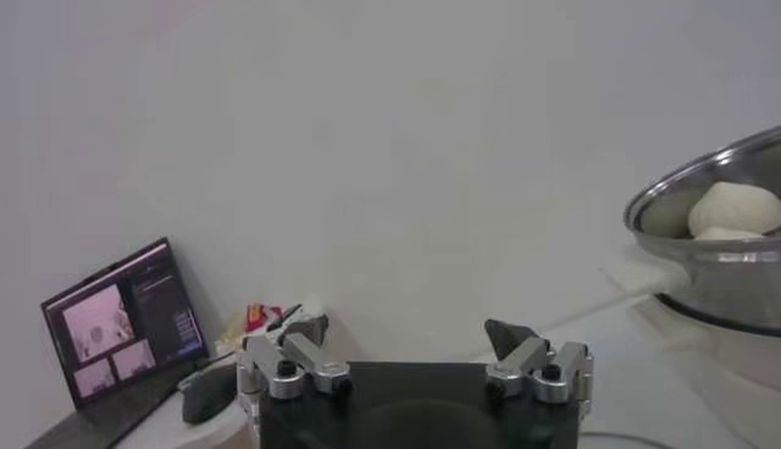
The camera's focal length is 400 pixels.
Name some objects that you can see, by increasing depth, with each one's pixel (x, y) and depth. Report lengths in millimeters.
- metal steamer pot: [734, 284], 288 mm
- white steamed bun: [734, 206], 395 mm
- black computer mouse: [210, 393], 491 mm
- black laptop: [125, 337], 804 mm

